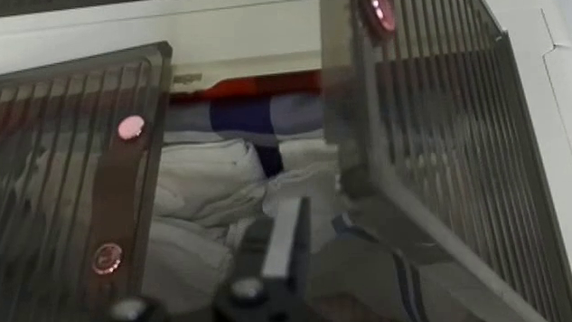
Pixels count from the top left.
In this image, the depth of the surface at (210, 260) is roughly 50.5 cm.
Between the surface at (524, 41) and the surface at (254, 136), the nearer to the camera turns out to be the surface at (524, 41).
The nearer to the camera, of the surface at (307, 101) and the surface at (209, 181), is the surface at (307, 101).
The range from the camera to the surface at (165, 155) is 49.5 cm.
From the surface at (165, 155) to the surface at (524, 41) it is 26.5 cm.
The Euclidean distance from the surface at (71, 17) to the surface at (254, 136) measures 14.4 cm.
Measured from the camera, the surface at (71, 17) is 46.3 cm away.
